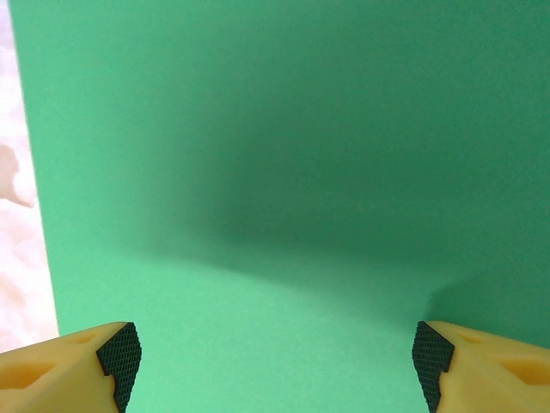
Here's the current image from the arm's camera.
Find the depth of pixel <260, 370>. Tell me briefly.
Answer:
Around 11.9 cm.
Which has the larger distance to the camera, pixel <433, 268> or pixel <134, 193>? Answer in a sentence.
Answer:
That's pixel <134, 193>.
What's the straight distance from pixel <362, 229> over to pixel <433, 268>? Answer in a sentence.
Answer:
That's roughly 2.2 cm.
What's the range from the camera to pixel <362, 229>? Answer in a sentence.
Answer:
It's 9.7 cm away.
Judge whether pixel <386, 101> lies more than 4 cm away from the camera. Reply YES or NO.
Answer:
YES.
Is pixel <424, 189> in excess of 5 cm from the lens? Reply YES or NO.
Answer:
YES.
